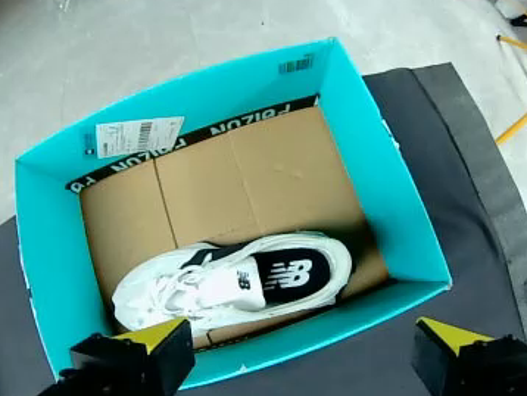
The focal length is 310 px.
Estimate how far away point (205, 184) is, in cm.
40.8
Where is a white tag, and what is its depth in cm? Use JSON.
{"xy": [153, 134], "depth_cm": 34.6}
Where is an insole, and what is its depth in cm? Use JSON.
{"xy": [293, 274], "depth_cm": 34.5}
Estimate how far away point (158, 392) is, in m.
0.07
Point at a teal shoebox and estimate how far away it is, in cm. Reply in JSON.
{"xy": [186, 112], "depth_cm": 33.4}
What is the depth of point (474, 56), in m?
1.48
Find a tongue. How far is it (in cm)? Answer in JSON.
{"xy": [234, 286], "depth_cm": 29.4}
